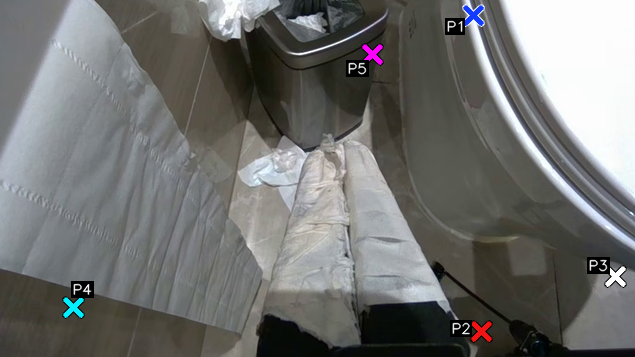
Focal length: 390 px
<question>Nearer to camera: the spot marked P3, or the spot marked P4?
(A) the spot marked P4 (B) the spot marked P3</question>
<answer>(A) the spot marked P4</answer>
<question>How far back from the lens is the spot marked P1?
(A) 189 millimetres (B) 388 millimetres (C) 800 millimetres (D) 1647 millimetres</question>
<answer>(B) 388 millimetres</answer>
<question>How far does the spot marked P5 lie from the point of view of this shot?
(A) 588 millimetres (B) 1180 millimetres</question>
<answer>(A) 588 millimetres</answer>
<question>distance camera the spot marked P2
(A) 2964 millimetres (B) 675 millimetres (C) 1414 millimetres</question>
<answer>(B) 675 millimetres</answer>
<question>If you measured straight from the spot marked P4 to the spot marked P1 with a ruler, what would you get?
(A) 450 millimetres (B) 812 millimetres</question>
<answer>(A) 450 millimetres</answer>
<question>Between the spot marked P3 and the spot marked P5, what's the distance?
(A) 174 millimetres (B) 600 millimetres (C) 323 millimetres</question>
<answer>(B) 600 millimetres</answer>
